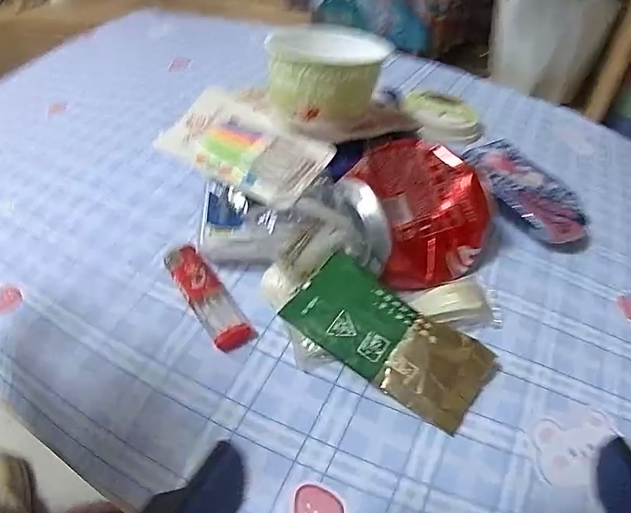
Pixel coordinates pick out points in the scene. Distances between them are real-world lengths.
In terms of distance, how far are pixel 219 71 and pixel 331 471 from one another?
1.566ft

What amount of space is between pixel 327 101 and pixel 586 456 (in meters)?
0.272

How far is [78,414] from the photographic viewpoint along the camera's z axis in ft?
0.784

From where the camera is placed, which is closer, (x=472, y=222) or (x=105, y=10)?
(x=472, y=222)

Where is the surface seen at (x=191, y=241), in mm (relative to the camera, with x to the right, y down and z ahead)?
(-89, -12, 332)

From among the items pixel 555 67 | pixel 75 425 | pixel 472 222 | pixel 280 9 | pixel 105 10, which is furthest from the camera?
pixel 105 10

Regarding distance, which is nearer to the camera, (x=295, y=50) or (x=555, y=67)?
(x=295, y=50)

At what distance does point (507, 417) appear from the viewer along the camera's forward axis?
0.789ft

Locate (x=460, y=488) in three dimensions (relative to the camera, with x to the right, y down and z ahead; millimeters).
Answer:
(70, 118, 212)

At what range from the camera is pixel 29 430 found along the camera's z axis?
9.42 inches

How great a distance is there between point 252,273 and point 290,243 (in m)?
0.037

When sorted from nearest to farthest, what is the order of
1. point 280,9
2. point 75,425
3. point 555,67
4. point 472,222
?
1. point 75,425
2. point 472,222
3. point 555,67
4. point 280,9

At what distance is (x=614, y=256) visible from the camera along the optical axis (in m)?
0.345

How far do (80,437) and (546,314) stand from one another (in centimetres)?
30.9

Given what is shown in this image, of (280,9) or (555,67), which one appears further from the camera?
(280,9)

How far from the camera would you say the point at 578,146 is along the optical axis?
1.567ft

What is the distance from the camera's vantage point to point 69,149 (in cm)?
42.0

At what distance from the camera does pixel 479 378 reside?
24.8cm

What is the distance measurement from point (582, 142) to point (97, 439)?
55.7 cm

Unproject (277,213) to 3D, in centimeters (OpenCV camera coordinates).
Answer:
(-2.4, -2.7, 30.1)

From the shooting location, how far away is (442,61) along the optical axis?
0.659 metres

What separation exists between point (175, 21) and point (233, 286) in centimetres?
60.1

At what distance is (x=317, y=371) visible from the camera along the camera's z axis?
10.27 inches
